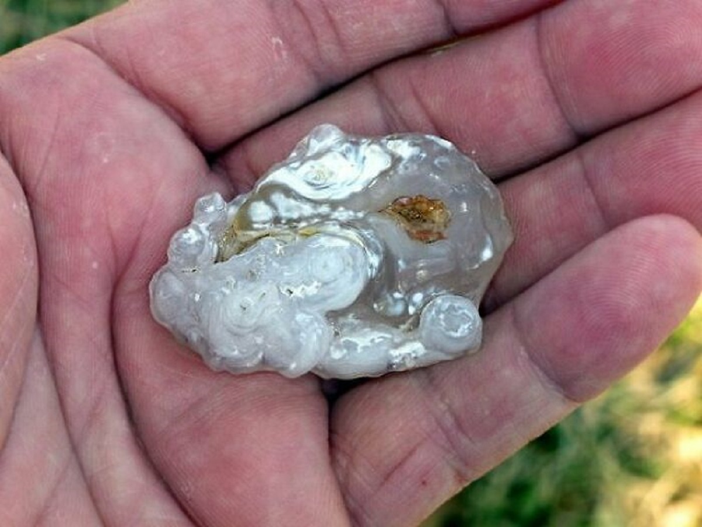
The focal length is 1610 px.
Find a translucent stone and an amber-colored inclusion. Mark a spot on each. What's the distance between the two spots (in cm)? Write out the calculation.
Translucent stone: at (338, 262), depth ≈ 23.9 cm
Amber-colored inclusion: at (420, 217), depth ≈ 24.7 cm
Offset across the image ≈ 1.4 cm
Depth offset = 24.7 − 23.9 = 0.8 cm
Distance = √(offset across the image² + depth offset²) = √(1.4² + 0.8²) = 1.6 cm
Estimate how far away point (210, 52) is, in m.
0.255
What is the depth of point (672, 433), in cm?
32.1
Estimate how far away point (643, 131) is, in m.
0.239
